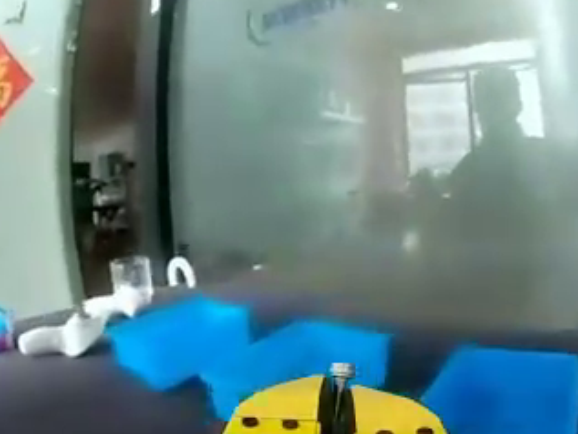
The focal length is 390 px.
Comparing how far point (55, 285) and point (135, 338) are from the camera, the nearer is point (135, 338).
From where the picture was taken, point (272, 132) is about 27.8 in away.
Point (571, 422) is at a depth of 6.9 in.
